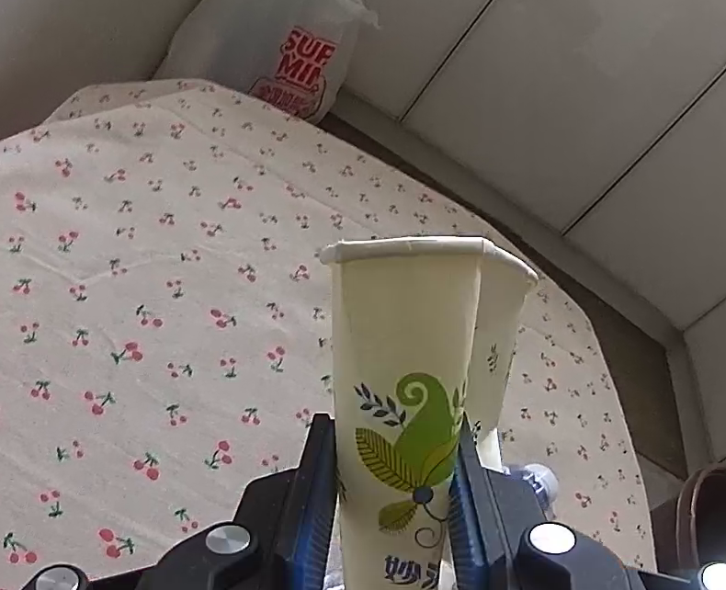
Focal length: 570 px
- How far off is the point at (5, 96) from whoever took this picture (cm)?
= 47.7
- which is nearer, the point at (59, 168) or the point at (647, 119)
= point at (59, 168)
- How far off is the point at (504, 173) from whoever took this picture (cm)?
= 105.5
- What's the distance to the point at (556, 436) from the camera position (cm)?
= 43.0
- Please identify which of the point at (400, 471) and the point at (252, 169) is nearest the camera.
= point at (400, 471)
